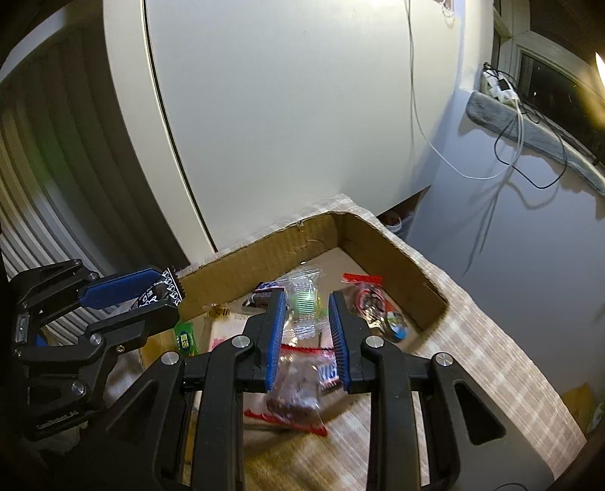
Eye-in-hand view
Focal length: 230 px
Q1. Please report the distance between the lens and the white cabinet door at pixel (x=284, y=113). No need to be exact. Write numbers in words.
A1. twenty-five centimetres

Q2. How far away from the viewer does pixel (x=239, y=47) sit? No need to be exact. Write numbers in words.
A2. seventeen centimetres

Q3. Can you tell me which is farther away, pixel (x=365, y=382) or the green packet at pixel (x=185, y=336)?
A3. the green packet at pixel (x=185, y=336)

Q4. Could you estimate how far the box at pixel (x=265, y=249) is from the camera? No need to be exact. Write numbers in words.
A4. twenty-four centimetres

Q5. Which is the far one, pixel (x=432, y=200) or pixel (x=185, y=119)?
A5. pixel (x=432, y=200)

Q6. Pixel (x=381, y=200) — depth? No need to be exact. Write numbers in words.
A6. fifty-one centimetres

